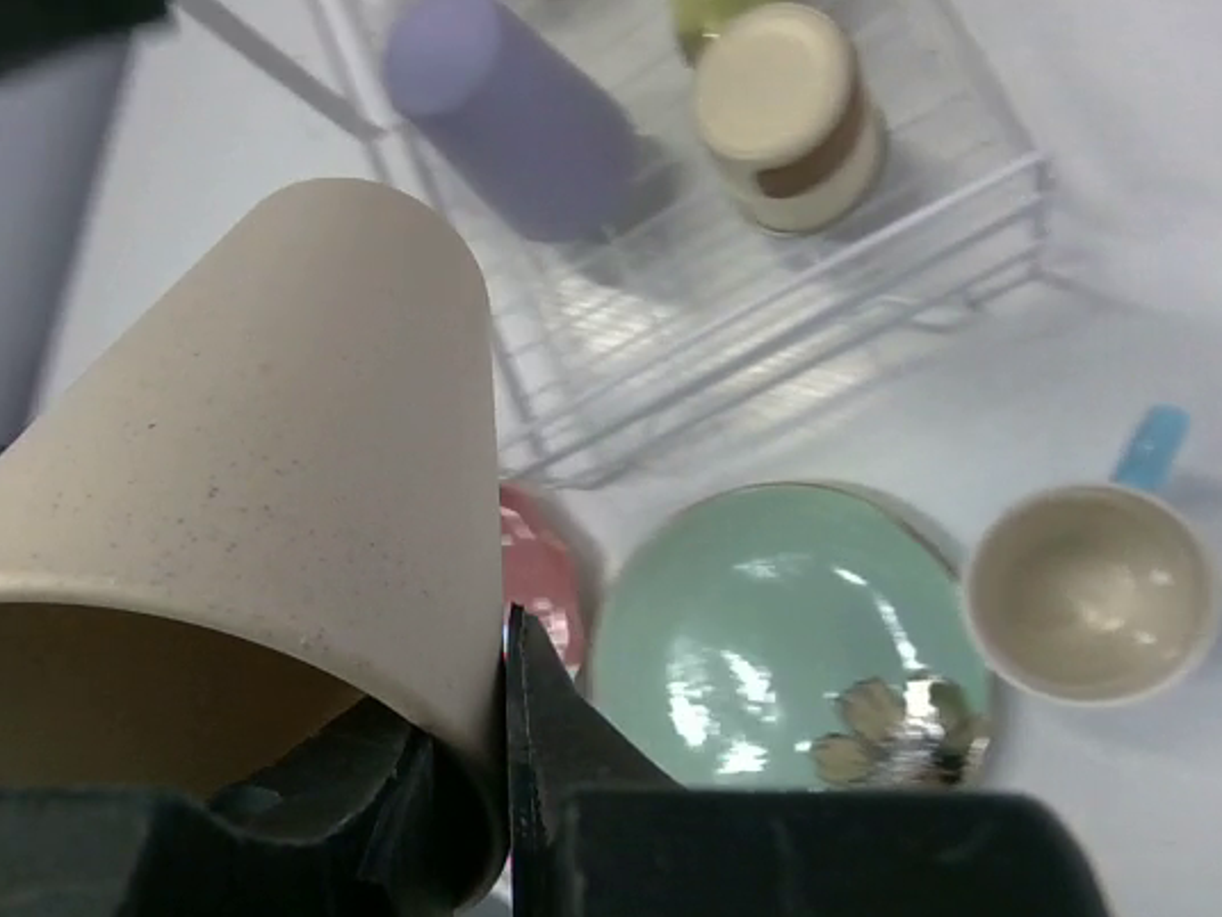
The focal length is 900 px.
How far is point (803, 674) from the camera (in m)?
0.460
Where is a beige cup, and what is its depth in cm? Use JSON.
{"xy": [235, 541], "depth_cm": 9.4}
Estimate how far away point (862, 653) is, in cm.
44.7
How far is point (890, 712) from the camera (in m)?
0.438
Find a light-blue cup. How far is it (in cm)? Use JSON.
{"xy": [1090, 587], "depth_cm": 40.1}
